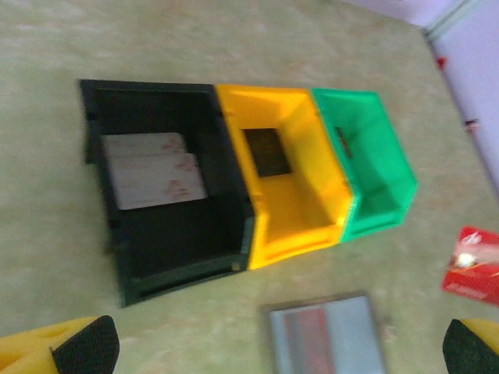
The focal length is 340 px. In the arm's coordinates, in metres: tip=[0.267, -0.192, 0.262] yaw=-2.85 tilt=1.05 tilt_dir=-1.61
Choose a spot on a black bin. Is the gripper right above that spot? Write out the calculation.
Black bin: at (170, 247)
Where the gripper would land: (139, 350)
Offset right in the picture ≈ 0.010 m
Offset up in the picture ≈ 0.094 m
Picture right, in the arm's axes = (cos(yaw), sin(yaw)) = (cos(-2.85), sin(-2.85)) = (-0.958, -0.287)
Picture up, in the arm's axes = (-sin(yaw), cos(yaw)) = (0.287, -0.958)
Move = offset right · picture right + offset up · picture up = 0.010 · (-0.958, -0.287) + 0.094 · (0.287, -0.958) = (0.017, -0.093) m
Goal = tip + move = (0.267, -0.192) + (0.017, -0.093) = (0.284, -0.285) m
Length of the move = √(0.017² + (-0.093)²) = 0.095 m
Lined up (within 0.02 m)? 0.095 ≥ 0.02, so no
